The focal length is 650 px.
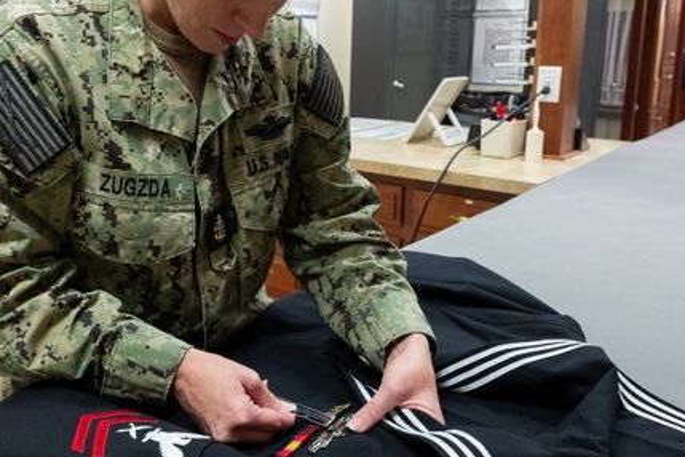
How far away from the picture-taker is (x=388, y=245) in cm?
101

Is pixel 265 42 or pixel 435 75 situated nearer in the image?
pixel 265 42

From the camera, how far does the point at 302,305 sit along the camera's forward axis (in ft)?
3.40

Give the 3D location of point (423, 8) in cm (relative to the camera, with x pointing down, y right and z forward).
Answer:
(-177, 61, 521)

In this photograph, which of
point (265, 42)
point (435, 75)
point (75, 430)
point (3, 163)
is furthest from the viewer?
point (435, 75)

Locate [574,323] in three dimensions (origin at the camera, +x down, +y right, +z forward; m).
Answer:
(0.12, 0.29, 0.90)

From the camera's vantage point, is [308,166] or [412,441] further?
[308,166]

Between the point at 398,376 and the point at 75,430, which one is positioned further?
the point at 398,376

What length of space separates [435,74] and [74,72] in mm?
4688

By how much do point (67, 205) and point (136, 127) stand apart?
0.41 ft

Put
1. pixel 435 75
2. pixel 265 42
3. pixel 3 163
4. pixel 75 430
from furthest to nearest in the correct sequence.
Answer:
pixel 435 75 > pixel 265 42 > pixel 3 163 > pixel 75 430

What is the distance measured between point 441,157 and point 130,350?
6.71ft

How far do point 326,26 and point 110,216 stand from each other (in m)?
6.20

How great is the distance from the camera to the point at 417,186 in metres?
2.41

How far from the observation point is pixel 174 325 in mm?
870

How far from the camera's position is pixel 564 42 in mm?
2477

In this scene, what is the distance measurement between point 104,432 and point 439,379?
0.40 metres

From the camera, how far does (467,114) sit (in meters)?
3.35

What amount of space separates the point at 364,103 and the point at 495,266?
4366 millimetres

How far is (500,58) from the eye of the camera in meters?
6.09

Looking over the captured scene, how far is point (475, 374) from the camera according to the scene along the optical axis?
793mm

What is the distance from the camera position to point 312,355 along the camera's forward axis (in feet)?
2.86

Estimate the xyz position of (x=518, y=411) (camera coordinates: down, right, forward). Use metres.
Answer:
(0.19, 0.18, 0.76)
